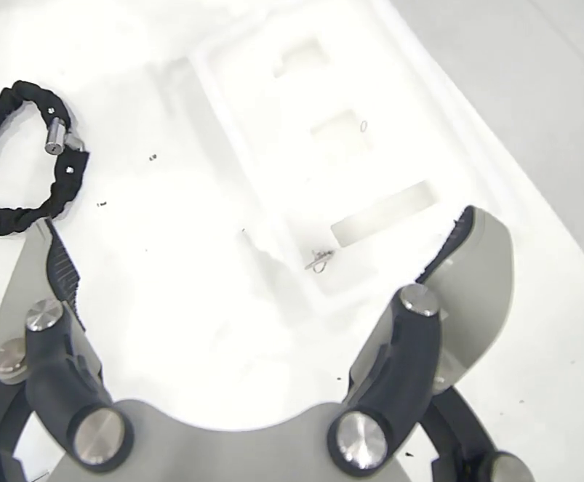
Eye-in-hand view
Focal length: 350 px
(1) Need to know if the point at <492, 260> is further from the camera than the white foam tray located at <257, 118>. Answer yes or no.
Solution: No.
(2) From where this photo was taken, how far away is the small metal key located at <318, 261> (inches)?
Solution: 13.4 inches.
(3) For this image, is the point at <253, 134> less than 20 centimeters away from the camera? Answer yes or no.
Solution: No.
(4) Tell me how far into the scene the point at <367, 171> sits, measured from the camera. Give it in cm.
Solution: 34.2 centimeters.
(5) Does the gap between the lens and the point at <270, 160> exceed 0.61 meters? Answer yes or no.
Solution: No.
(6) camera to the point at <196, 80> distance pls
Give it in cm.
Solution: 37.4 centimeters.
